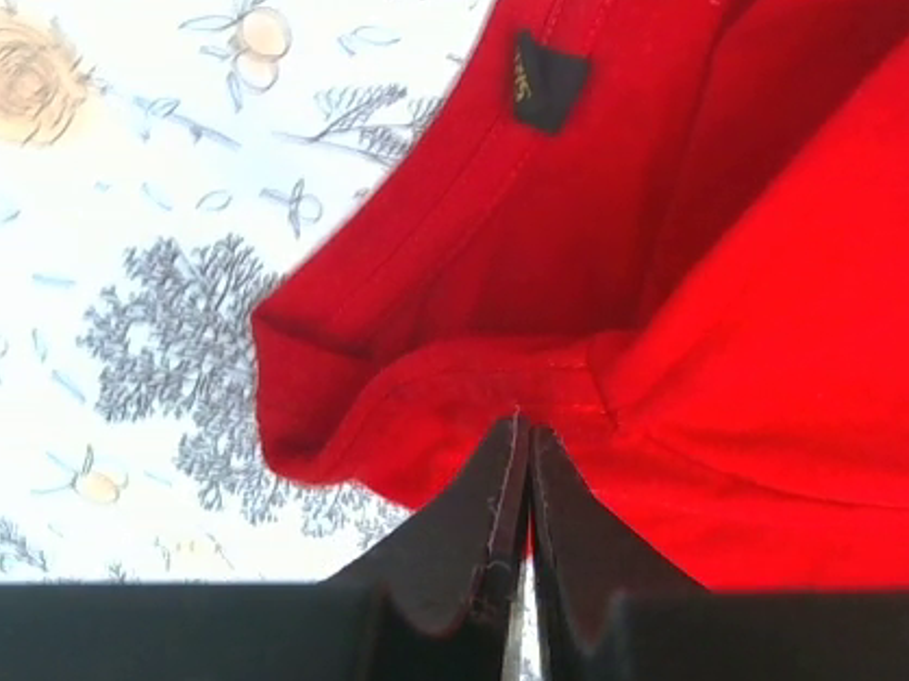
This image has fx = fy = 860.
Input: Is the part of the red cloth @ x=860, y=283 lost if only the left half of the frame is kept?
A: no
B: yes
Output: B
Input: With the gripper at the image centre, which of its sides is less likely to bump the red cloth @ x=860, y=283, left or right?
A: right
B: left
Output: B
